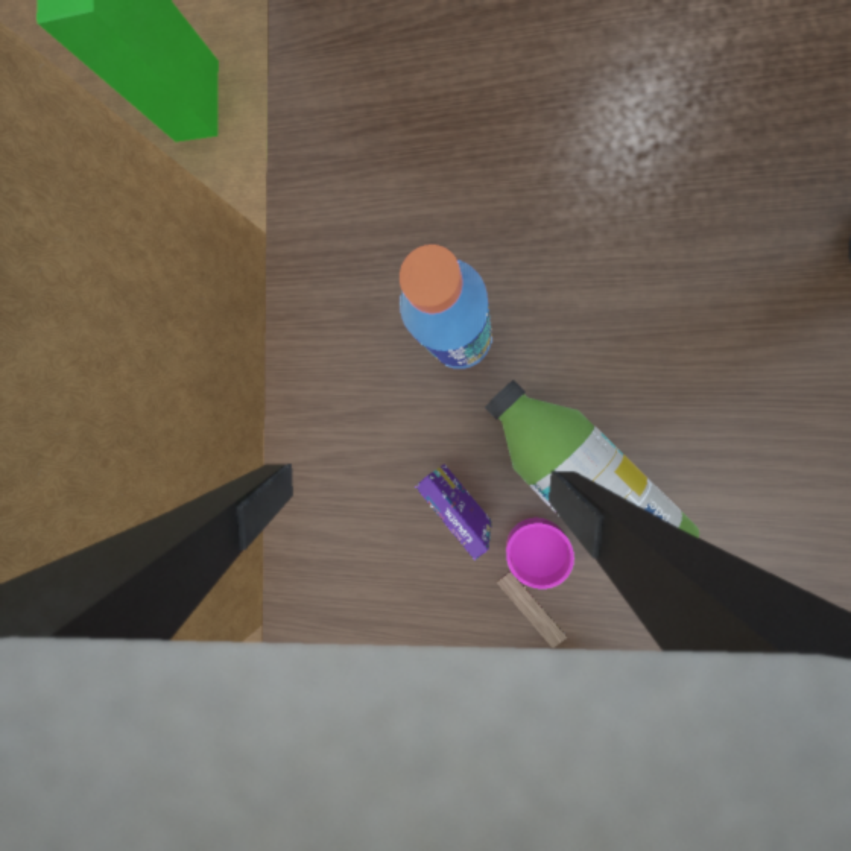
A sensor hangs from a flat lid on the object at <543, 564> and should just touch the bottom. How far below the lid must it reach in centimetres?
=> 1.7
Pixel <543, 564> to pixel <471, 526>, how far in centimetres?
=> 9.8
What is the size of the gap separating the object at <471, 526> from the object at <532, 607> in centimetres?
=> 4.0
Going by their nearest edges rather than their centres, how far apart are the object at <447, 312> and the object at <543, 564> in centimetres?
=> 13.4
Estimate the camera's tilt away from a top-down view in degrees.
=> 11
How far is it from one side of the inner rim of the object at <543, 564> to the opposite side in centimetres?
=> 4.5
